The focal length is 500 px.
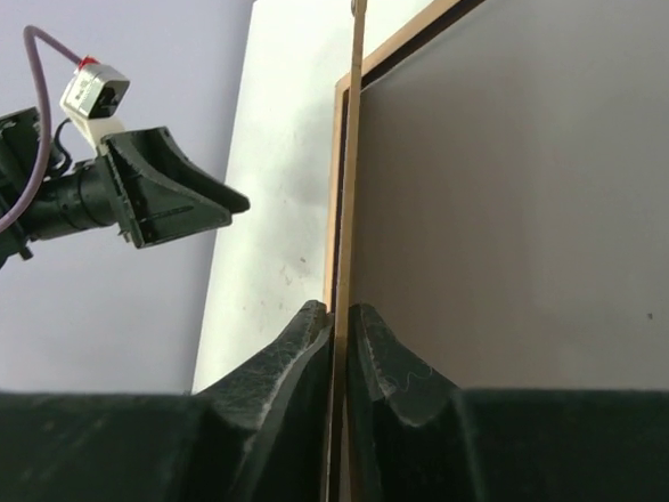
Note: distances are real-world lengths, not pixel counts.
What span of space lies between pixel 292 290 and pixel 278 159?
0.188m

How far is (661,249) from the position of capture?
18.7cm

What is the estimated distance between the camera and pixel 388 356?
0.097 meters

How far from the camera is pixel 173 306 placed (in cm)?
90.4

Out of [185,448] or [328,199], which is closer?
[185,448]

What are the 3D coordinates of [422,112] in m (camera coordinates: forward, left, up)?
(0.343, -0.061, 0.096)

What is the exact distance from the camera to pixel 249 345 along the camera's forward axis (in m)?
0.649

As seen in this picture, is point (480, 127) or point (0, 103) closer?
point (480, 127)

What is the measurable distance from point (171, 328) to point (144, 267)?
124 mm

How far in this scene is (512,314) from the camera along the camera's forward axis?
0.249 meters

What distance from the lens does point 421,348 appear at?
0.308 meters

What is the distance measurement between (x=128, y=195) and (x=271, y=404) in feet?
1.313

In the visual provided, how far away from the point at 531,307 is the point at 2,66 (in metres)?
0.812

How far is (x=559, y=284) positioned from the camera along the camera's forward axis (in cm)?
22.6

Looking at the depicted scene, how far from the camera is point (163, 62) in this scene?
2.671ft

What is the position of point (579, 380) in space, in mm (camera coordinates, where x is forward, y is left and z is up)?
(213, -107, -57)

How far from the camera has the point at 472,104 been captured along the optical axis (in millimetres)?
298

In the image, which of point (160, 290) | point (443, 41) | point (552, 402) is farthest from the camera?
point (160, 290)

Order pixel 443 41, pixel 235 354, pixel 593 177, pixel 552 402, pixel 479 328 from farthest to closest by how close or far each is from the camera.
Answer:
pixel 235 354
pixel 443 41
pixel 479 328
pixel 593 177
pixel 552 402

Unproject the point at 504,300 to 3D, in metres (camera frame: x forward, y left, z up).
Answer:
(0.255, -0.088, -0.026)

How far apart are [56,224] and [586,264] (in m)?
0.449

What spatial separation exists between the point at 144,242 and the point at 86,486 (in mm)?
438

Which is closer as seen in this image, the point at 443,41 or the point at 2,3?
the point at 443,41
